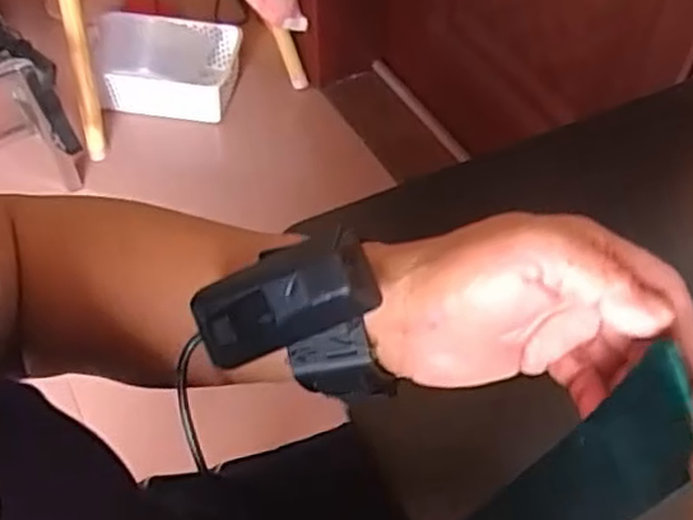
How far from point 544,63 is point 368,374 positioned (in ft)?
3.993

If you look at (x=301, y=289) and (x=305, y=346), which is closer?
(x=301, y=289)

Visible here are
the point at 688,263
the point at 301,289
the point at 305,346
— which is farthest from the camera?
the point at 688,263

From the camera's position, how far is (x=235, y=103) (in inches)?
70.67

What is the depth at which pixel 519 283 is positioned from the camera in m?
0.263

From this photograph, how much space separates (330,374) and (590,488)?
0.112 meters

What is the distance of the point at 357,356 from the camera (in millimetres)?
299

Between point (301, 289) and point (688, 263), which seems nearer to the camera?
point (301, 289)

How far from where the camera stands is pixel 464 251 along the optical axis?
276mm

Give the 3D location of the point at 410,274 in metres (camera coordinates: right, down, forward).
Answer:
(0.025, 0.006, 0.284)

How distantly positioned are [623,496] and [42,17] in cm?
206.0

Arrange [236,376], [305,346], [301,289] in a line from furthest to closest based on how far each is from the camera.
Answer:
1. [236,376]
2. [305,346]
3. [301,289]

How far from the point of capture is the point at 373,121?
1709 mm

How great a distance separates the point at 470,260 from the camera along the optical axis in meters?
0.273

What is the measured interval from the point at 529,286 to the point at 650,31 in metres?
0.986

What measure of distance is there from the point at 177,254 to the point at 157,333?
37mm

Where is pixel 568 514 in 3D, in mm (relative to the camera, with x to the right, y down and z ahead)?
(88, 100, 286)

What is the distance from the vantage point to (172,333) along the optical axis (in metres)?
0.346

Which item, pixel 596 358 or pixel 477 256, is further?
pixel 596 358

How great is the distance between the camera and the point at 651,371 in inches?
9.99

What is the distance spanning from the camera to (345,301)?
254mm

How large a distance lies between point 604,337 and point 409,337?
0.281 feet

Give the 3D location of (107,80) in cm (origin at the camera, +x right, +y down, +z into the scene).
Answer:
(-48.6, -36.9, 156.5)
